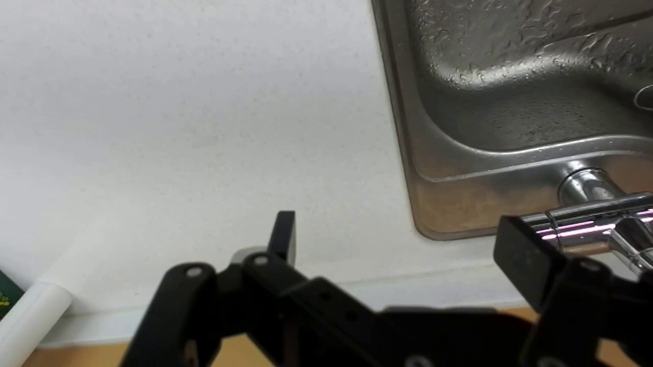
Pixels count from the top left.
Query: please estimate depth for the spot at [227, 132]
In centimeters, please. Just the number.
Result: 40.1
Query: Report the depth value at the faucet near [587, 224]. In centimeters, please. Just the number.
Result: 35.7
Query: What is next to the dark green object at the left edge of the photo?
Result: A white cylindrical object
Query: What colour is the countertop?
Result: White
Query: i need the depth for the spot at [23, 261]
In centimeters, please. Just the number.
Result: 56.2
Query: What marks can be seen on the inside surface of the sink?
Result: Water droplets
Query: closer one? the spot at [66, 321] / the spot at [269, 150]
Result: spot at [269, 150]
